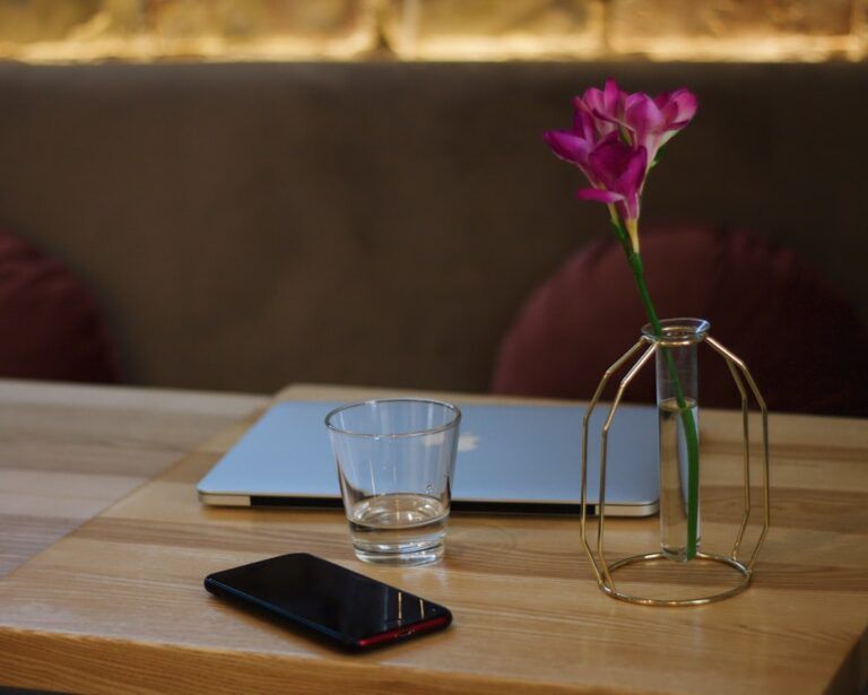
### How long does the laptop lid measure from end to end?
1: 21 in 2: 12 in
2: 12 in

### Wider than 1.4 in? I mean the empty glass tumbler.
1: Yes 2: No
1: Yes

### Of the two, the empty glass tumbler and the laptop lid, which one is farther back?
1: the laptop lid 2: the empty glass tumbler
1: the laptop lid

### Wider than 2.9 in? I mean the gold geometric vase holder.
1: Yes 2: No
1: Yes

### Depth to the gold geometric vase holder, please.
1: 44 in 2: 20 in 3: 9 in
1: 44 in

